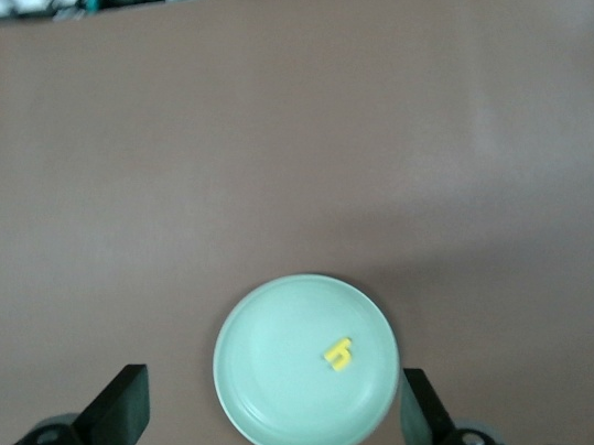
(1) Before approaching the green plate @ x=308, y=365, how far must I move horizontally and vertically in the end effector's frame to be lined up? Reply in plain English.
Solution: The sideways and vertical offset from the gripper's axis to the green plate @ x=308, y=365 is 1.5 centimeters right and 12.2 centimeters down.
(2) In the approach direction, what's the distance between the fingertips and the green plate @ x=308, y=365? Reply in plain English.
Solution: Along the gripper's pointing direction, the green plate @ x=308, y=365 lies ahead of the fingertips by 30.9 centimeters.
